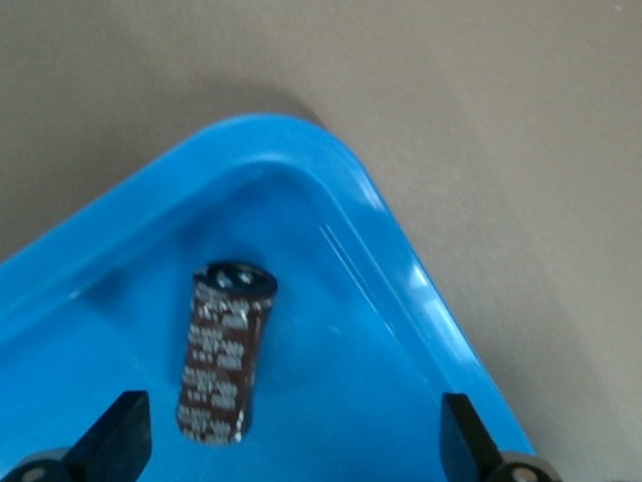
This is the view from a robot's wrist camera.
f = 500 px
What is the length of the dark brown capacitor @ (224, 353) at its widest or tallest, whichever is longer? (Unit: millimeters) 66 millimetres
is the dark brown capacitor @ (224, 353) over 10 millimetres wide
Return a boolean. True
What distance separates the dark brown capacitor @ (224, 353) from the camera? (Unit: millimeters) 167 millimetres
